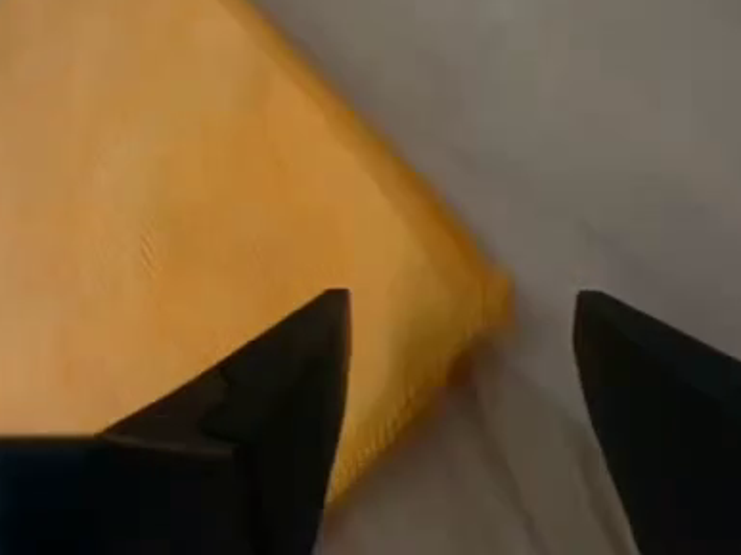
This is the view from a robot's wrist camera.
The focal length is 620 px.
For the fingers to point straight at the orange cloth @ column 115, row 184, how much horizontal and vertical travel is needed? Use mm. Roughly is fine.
Left 99 mm, up 3 mm.
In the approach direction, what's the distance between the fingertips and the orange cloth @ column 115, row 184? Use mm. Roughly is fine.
74 mm.
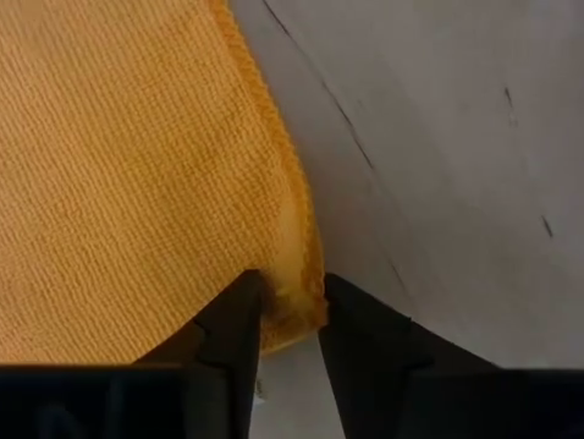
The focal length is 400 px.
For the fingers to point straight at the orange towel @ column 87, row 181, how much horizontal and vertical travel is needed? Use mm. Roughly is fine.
Left 58 mm, up 29 mm.
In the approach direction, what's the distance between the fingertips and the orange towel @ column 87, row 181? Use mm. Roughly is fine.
9 mm.
